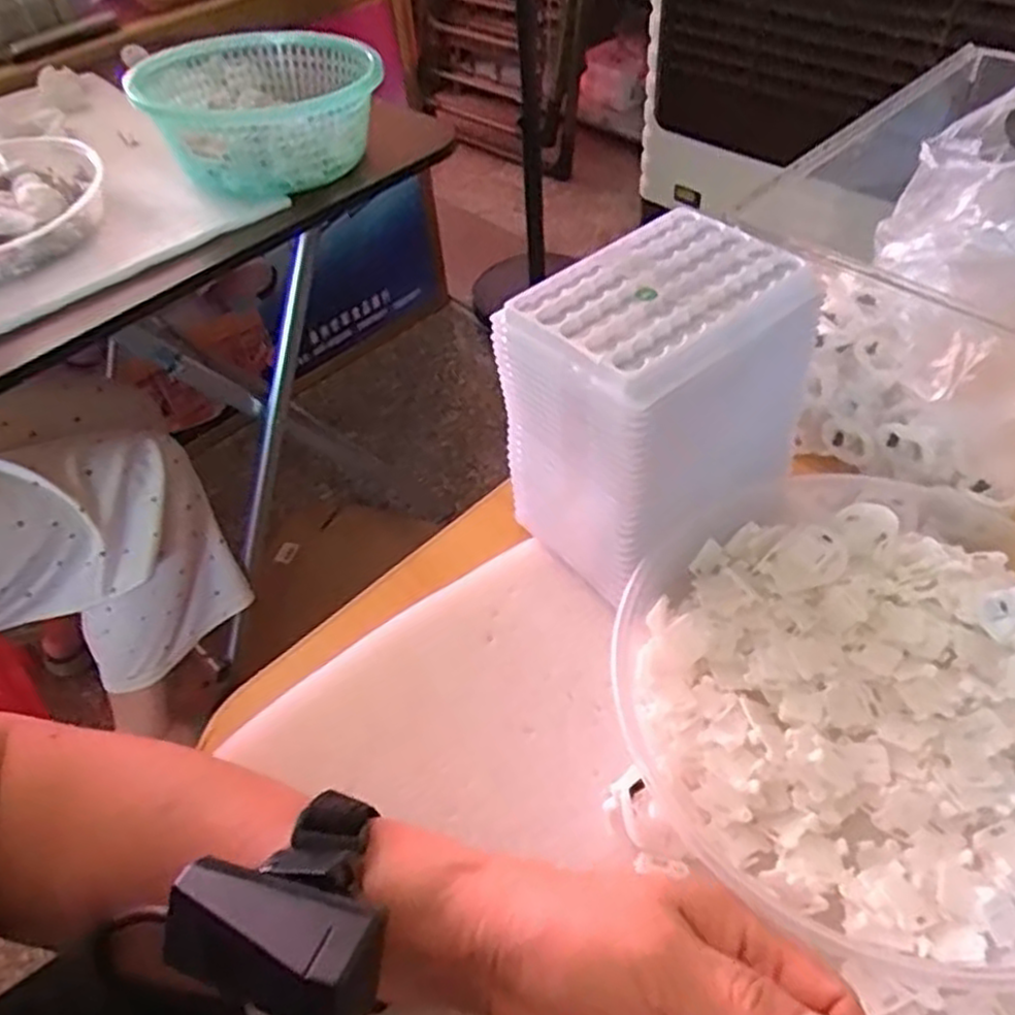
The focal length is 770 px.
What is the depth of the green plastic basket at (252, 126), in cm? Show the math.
Endpoints: (125, 96), (381, 58)
Real size ~ 25.7 cm
Size in the image = sqrt((381 - 125)**2 + (96 - 58)**2) = 259 px
Depth = focal length * real size / size in the image = 770 * 25.7 / 259 = 76.4 cm
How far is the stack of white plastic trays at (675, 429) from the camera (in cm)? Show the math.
Endpoints: (616, 240), (614, 605)
Real size ~ 18.6 cm
Size in the image = sqrt((616 - 614)**2 + (605 - 240)**2) = 365 px
Depth = focal length * real size / size in the image = 770 * 18.6 / 365 = 39.2 cm
